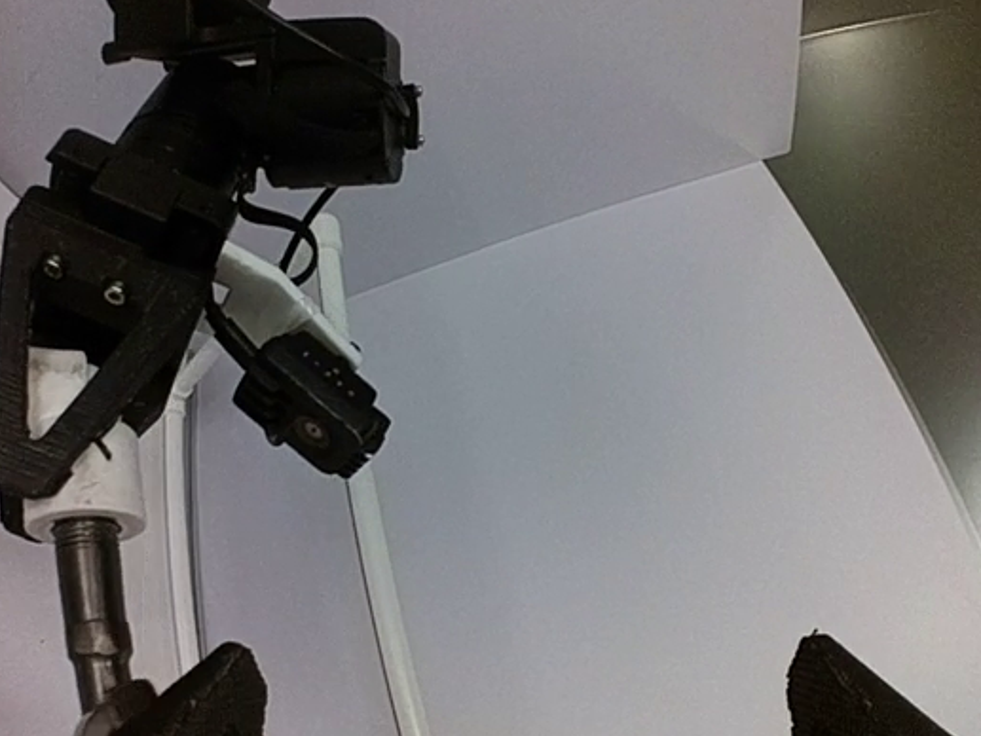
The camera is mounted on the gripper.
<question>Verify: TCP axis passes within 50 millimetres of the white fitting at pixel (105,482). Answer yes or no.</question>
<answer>No</answer>
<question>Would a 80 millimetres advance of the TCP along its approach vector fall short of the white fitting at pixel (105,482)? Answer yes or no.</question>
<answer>No</answer>
